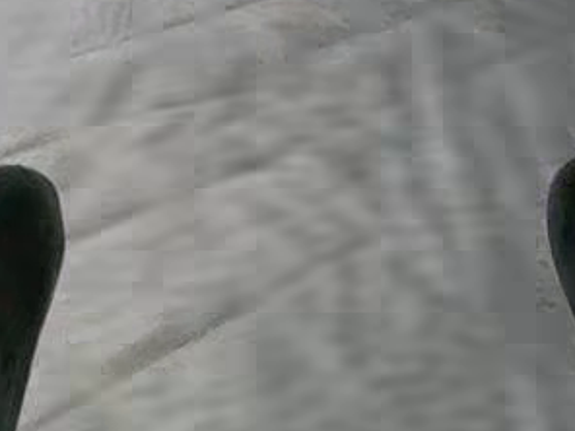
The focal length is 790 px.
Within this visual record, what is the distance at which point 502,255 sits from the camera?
48.0 centimetres

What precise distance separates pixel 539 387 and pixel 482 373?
0.094 feet

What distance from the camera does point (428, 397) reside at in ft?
1.302

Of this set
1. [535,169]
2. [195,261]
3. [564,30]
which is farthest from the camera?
[564,30]

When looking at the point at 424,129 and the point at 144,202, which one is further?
the point at 424,129

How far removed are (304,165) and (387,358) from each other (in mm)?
161

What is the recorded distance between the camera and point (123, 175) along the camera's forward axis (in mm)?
499

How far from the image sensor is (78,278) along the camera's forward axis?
42.9cm

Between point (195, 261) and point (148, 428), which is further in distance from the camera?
point (195, 261)

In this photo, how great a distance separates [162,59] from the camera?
1.998ft

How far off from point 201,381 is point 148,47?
32.3 cm

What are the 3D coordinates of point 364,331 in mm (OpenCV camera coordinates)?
(40, 61, 424)

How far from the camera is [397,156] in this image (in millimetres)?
547

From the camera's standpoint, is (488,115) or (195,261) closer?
(195,261)

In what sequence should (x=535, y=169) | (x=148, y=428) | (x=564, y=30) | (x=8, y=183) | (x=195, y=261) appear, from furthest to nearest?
(x=564, y=30) → (x=535, y=169) → (x=195, y=261) → (x=148, y=428) → (x=8, y=183)

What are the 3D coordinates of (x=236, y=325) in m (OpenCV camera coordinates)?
(-0.027, 0.057, 0.417)

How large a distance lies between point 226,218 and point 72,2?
0.979ft

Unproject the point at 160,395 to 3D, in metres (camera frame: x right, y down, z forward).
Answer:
(-0.061, 0.085, 0.381)

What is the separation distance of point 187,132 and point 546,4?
0.421 meters

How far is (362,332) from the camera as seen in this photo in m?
0.423

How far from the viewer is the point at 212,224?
0.473m

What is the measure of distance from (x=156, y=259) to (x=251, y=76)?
210mm

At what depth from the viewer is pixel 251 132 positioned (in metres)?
0.549
